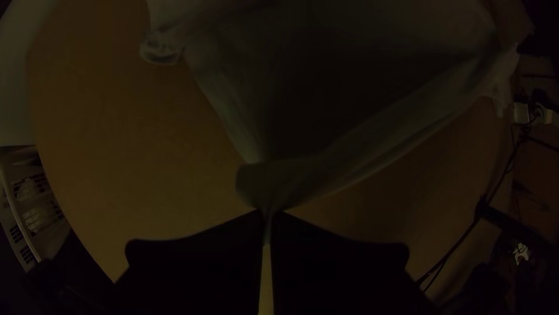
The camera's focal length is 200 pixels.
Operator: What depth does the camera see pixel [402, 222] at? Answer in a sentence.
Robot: From the lens, pixel [402, 222] is about 194 millimeters away.
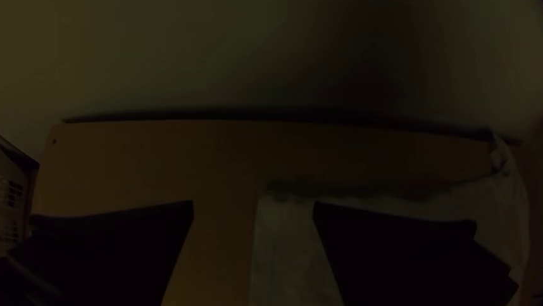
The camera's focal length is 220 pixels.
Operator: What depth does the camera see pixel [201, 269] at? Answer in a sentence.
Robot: From the lens, pixel [201, 269] is about 157 millimeters away.
